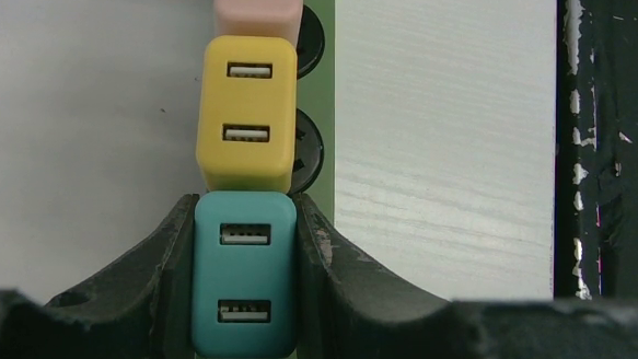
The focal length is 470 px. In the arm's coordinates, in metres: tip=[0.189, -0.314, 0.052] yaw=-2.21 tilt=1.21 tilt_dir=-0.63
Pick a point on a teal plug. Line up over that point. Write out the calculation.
Teal plug: pixel (244, 275)
Spot straight below the gripper: (247, 204)
Offset right in the image: about 0.000 m
Offset up in the image: about -0.024 m
Image right, in the arm's axes = (cos(yaw), sin(yaw)) = (cos(-2.21), sin(-2.21)) = (-0.597, -0.803)
Image up, in the arm's axes = (-sin(yaw), cos(yaw)) = (0.803, -0.597)
Move = offset right * image right + offset up * image up = 0.000 * (-0.597, -0.803) + (-0.024) * (0.803, -0.597) = (-0.019, 0.014) m
Goal = tip + move = (0.189, -0.314) + (-0.019, 0.014) = (0.170, -0.300) m
Distance to move = sqrt((-0.019)^2 + 0.014^2) = 0.024 m
Lined up before the move (within 0.02 m)? 0.024 >= 0.02, so no
